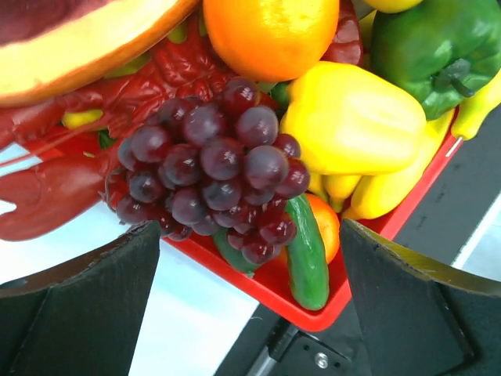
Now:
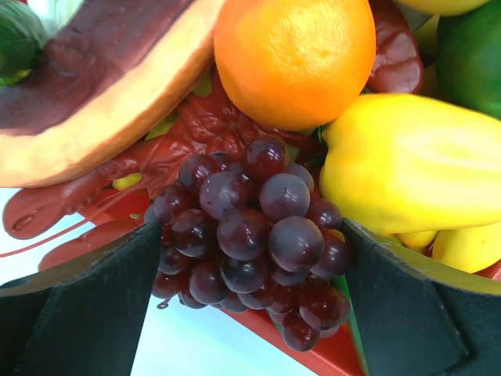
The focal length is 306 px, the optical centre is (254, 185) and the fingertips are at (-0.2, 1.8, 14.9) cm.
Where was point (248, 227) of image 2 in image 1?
[229, 151]
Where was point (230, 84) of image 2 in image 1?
[219, 31]
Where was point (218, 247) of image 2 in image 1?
[200, 171]
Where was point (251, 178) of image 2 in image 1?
[225, 114]
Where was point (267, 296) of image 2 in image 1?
[238, 215]
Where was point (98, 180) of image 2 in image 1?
[55, 111]
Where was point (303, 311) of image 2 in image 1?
[262, 230]
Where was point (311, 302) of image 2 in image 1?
[269, 224]
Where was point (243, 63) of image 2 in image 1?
[236, 13]
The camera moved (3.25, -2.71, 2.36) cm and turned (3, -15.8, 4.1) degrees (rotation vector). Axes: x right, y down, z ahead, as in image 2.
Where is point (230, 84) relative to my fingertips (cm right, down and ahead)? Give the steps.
Same point in image 1: (219, 31)
Lens distortion: small
Without the rotation = (219, 31) rotated by (-3, 15.8, -4.1) degrees = (294, 50)
Shift in x = 294 - 230 = 64 px
Pixels from centre = 294 - 254 = 40 px
Depth = (focal length × move right - pixels from centre × move ahead) / shift = (306 × 3.25 - 40 × 2.36) / 64 = (994.5 - 94.4) / 64 = 900.1 / 64 = 14.1 cm
Right of the camera = (x - centre x) × depth / focal length = (230 - 254) × 14.1 / 306 = -1.1 cm
Down from the camera = (y - centre y) × depth / focal length = (84 - 185) × 14.1 / 306 = -4.7 cm
From the fingertips = (right, down, depth) - fingertips = (-1.1, -4.7, 14.1) - (-0.2, 1.8, 14.9) = (-0.9, -6.5, -0.8) cm
Between the fingers? no
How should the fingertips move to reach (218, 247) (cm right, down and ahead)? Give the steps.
Same point in image 1: (200, 171)
Lens distortion: small
Without the rotation = (200, 171) rotated by (-3, 15.8, -4.1) degrees = (285, 188)
Shift in x = 285 - 218 = 67 px
Pixels from centre = 285 - 254 = 31 px
Depth = (focal length × move right - pixels from centre × move ahead) / shift = (306 × 3.25 - 31 × 2.36) / 67 = (994.5 - 73.16) / 67 = 921.34 / 67 = 13.8 cm
Right of the camera = (x - centre x) × depth / focal length = (218 - 254) × 13.8 / 306 = -1.6 cm
Down from the camera = (y - centre y) × depth / focal length = (247 - 185) × 13.8 / 306 = 2.8 cm
From the fingertips = (right, down, depth) - fingertips = (-1.6, 2.8, 13.8) - (-0.2, 1.8, 14.9) = (-1.4, 1.0, -1.1) cm
Between the fingers? yes
